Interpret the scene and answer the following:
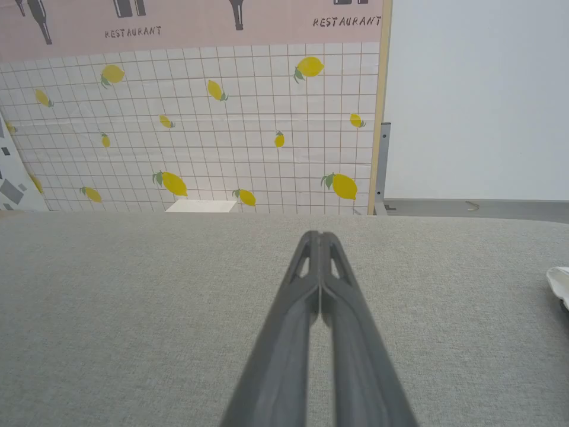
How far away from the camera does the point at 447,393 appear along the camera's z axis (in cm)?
19.4

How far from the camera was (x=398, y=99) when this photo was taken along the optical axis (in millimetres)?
937

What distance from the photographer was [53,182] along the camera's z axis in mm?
1159

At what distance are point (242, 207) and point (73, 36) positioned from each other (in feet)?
2.337

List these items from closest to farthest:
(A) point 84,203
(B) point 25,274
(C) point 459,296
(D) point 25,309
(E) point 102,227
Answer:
(C) point 459,296, (D) point 25,309, (B) point 25,274, (E) point 102,227, (A) point 84,203

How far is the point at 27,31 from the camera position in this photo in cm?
88.9

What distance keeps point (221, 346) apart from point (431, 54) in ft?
3.268

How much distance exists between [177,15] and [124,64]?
22.7 cm

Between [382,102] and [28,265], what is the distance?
32.58 inches

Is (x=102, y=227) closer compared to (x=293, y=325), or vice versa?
(x=293, y=325)

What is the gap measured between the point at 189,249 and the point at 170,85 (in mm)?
702

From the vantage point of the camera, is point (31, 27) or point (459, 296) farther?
point (31, 27)

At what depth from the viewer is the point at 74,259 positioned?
389 mm

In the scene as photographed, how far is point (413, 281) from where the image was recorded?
0.294 metres

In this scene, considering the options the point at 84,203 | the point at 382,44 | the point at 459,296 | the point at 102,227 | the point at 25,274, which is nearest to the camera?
the point at 459,296

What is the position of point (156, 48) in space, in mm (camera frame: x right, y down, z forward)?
(-366, -472, 852)

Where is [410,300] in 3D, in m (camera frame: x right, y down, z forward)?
(0.122, 0.085, 0.273)

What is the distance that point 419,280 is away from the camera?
0.975 ft

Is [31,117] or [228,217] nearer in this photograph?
[228,217]

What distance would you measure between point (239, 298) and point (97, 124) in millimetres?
987

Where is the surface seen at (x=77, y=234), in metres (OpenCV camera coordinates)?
(-0.309, 0.032, 0.456)

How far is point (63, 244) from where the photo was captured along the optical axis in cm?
43.1

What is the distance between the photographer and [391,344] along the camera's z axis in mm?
232
